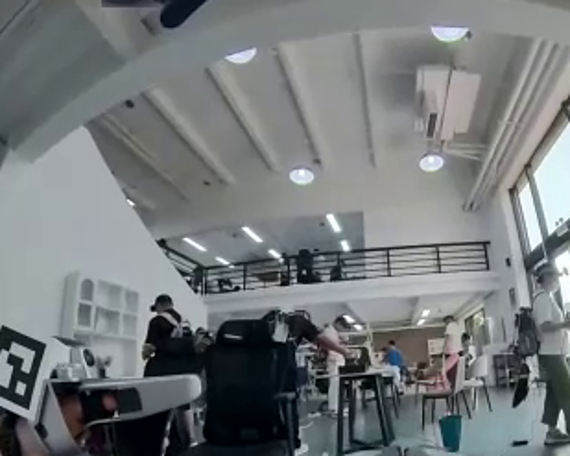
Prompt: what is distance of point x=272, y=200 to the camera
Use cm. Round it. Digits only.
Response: 896

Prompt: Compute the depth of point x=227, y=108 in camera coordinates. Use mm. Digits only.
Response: 7244

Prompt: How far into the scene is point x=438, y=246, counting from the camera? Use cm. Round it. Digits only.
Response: 654

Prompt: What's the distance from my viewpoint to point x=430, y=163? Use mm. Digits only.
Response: 5837

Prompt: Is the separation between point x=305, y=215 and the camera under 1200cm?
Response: Yes

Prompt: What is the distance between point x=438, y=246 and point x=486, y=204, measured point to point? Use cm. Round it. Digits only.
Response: 181

